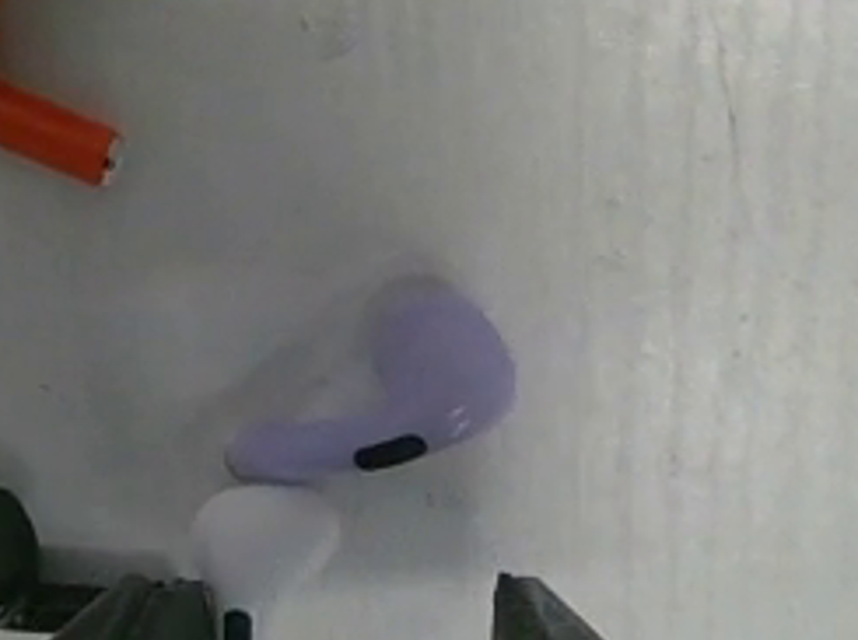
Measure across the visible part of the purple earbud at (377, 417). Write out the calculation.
Actual size ~ 2.6 cm
Edges: (310, 481), (484, 319)
Size in the image = sqrt((484 - 310)**2 + (481 - 319)**2) = 238 px
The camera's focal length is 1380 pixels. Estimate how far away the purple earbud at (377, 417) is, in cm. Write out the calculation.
Depth = focal length * actual size / size in the image = 1380 * 2.6 / 238 = 15.1 cm
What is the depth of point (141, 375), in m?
0.15
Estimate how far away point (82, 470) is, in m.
0.16
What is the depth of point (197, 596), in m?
0.16
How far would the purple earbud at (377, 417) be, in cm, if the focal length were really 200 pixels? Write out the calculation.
Depth = focal length * actual size / size in the image = 200 * 2.6 / 238 = 2.2 cm
